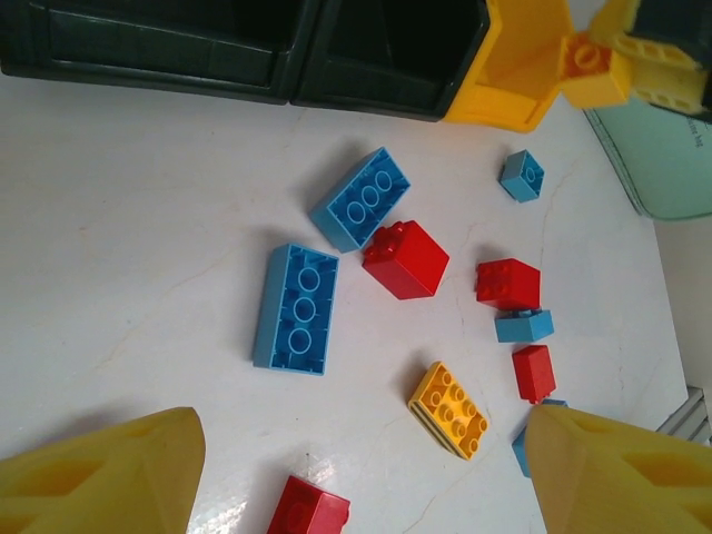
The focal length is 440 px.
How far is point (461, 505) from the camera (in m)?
0.304
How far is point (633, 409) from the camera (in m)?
0.488
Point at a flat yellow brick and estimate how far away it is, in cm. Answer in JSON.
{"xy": [447, 409], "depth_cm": 27.7}
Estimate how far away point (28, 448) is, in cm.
16.7
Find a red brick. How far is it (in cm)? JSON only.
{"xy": [307, 510], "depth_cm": 20.8}
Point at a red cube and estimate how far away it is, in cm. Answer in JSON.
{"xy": [405, 258], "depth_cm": 26.0}
